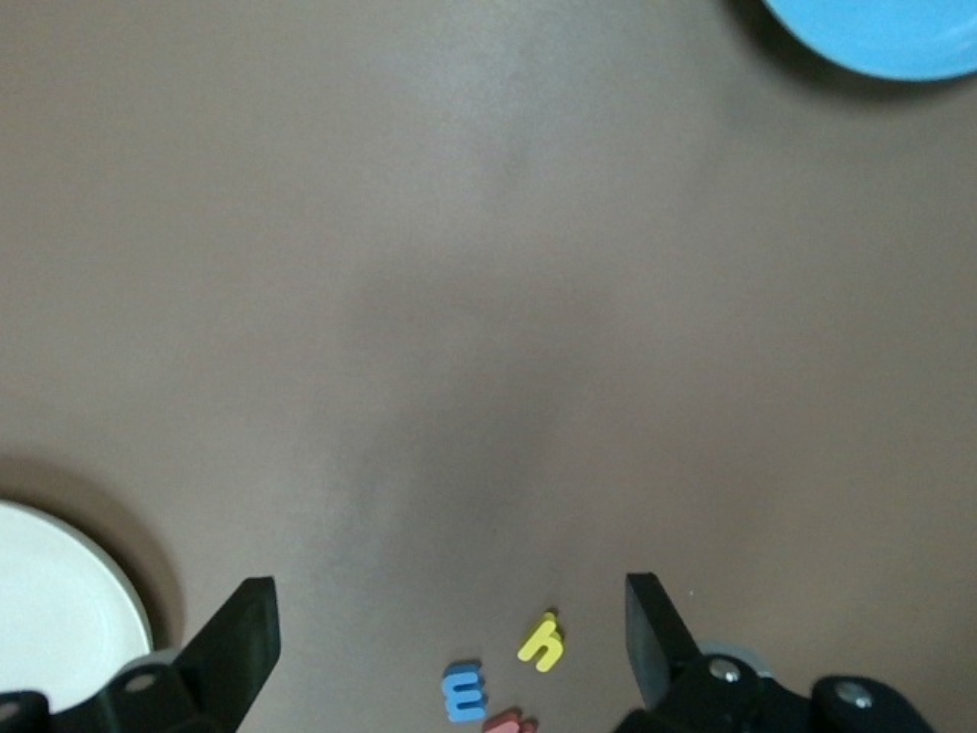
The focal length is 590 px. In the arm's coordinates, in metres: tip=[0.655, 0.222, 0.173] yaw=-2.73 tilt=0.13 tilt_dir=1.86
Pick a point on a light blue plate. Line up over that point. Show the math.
Light blue plate: pixel (890, 38)
Going straight down, the gripper lands at: (474, 400)
Error right in the picture: about 0.204 m
Error up in the picture: about 0.182 m
Picture right, in the arm's axes = (cos(yaw), sin(yaw)) = (cos(-2.73), sin(-2.73)) = (-0.916, -0.400)
Picture up, in the arm's axes = (-sin(yaw), cos(yaw)) = (0.400, -0.916)
Move = error right * picture right + error up * picture up = 0.204 * (-0.916, -0.400) + 0.182 * (0.400, -0.916) = (-0.114, -0.248) m
New position = tip + move = (0.655, 0.222) + (-0.114, -0.248) = (0.541, -0.026) m
Distance to move = sqrt((-0.114)^2 + (-0.248)^2) = 0.273 m
Lined up before moving (within 0.02 m)? 0.273 >= 0.02, so no
